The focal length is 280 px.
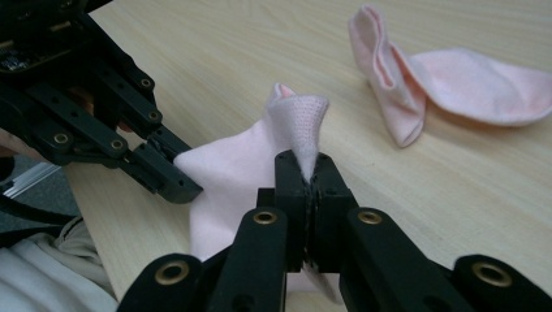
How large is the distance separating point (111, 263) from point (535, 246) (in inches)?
9.07

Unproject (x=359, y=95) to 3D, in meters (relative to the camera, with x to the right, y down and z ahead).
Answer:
(0.064, -0.046, 0.214)

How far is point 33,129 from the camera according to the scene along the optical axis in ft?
0.399

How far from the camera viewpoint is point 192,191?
137 millimetres

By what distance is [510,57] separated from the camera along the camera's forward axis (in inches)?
8.27

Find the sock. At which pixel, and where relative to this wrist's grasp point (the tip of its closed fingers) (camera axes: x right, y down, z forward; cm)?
[296, 128], offset (-0.2, -1.6, -1.5)

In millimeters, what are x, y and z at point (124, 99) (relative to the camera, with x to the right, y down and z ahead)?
(-81, -30, 151)

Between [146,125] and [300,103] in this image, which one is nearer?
[300,103]

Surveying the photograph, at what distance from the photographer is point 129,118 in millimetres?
159

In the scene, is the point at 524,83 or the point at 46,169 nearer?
the point at 524,83

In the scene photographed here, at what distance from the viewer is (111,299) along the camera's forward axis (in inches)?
7.97

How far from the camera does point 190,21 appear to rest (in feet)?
1.100

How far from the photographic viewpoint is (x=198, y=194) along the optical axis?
14.7 centimetres

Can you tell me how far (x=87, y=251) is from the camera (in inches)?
8.71

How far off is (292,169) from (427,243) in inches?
3.99

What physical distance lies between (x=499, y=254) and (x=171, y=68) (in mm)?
293

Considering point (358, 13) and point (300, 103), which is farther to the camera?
point (358, 13)

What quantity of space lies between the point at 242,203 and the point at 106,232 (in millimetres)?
116
